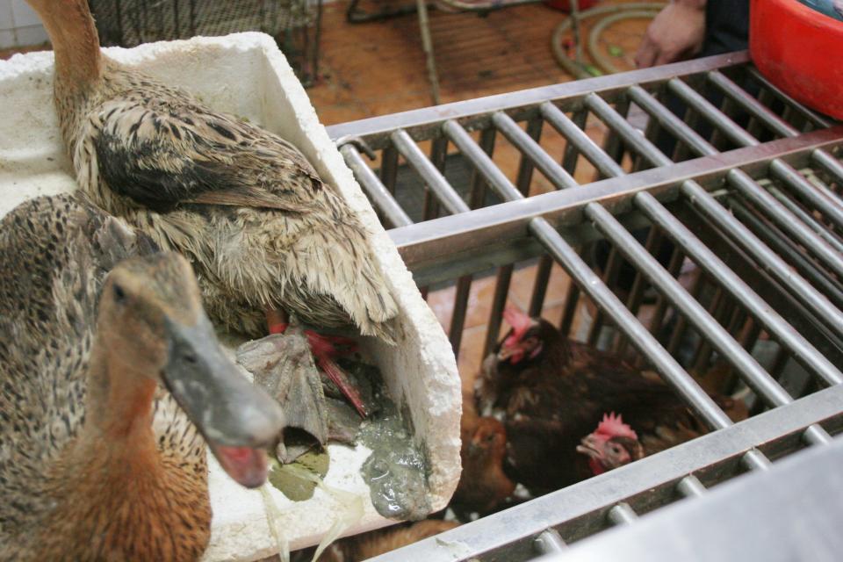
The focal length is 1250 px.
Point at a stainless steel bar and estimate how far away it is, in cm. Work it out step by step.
Position in the image: (525, 98)
Edges: (328, 133), (746, 56)
Size in pixels = sqrt((746 - 328)^2 + (133 - 56)^2) = 425 px
Actual size: about 46.2 cm
Depth = focal length * actual size / size in pixels = 1250 * 46.2 / 425 = 135.9 cm
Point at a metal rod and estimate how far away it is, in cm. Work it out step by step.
Position in the image: (598, 289)
Edges: (445, 123), (761, 465)
Size in pixels = sqrt((761 - 445)^2 + (465 - 123)^2) = 466 px
Actual size: about 43.3 cm
Depth = focal length * actual size / size in pixels = 1250 * 43.3 / 466 = 116.1 cm
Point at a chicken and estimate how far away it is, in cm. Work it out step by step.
Position in the image: (572, 403)
Edges: (475, 387), (744, 416)
Size in pixels = sqrt((744 - 475)^2 + (416 - 387)^2) = 271 px
Actual size: about 33.4 cm
Depth = focal length * actual size / size in pixels = 1250 * 33.4 / 271 = 154.1 cm
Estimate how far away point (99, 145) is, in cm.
122.3
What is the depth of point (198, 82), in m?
1.36
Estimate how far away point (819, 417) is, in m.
1.05
